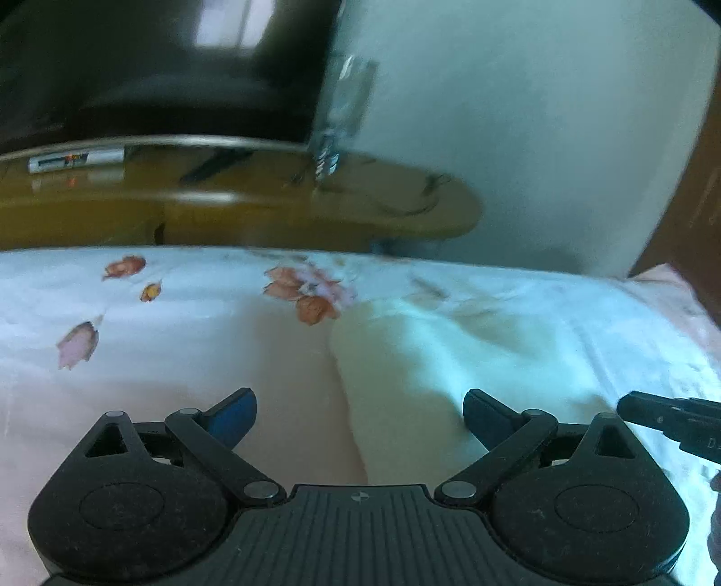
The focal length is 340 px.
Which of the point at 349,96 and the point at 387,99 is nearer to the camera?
the point at 349,96

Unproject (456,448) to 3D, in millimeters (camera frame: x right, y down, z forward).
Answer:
(42, 59, 135)

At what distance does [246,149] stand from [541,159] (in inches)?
37.14

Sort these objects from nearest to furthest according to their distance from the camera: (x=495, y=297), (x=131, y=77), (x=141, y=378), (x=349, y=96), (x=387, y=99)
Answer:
(x=141, y=378) < (x=495, y=297) < (x=131, y=77) < (x=349, y=96) < (x=387, y=99)

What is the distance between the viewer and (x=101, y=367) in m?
0.150

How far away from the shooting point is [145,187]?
497 mm

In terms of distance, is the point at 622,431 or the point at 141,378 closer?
the point at 622,431

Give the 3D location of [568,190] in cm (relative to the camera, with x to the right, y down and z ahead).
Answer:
(79.7, -46.6, 105.2)

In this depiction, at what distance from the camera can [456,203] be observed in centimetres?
77.7

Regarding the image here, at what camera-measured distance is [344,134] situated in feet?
2.413

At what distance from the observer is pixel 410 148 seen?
88.3 cm

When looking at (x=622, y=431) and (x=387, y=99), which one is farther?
(x=387, y=99)

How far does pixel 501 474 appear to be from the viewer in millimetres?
66

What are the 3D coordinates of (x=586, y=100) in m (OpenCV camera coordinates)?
(0.789, -0.742, 0.801)

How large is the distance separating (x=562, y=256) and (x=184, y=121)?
1446 mm

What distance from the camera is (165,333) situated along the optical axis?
18.2 cm

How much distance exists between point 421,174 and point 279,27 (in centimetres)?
54.8

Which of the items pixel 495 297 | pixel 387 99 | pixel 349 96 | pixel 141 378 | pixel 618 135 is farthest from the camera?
pixel 618 135

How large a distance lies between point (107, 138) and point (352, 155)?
0.618 meters

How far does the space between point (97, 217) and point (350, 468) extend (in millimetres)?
629

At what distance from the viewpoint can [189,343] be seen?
0.600 feet

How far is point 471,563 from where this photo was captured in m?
0.041

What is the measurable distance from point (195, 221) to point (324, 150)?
1.270ft
